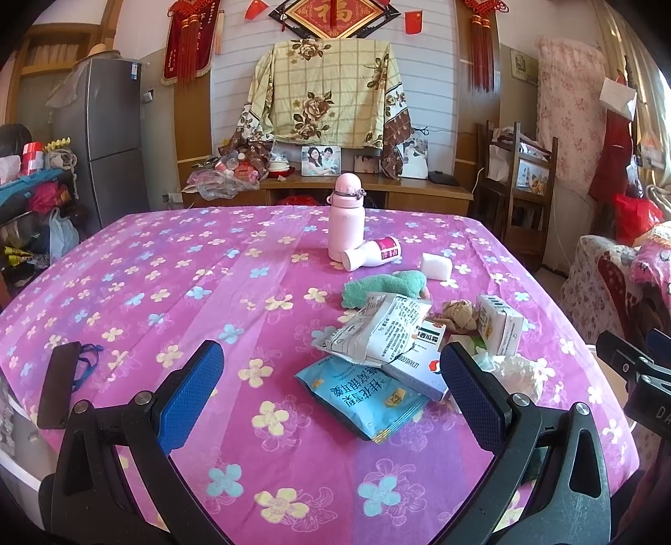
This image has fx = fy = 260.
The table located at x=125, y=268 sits 480 millimeters from the camera.
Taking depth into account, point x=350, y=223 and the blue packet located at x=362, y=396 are 314 millimeters apart.
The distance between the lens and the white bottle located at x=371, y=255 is 471 millimeters.
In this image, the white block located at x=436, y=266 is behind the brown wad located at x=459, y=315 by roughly 132 millimeters.
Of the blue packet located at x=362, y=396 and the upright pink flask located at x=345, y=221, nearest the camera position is the blue packet.
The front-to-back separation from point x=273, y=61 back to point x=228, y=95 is 211 millimeters.
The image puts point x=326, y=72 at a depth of 1240 millimeters.
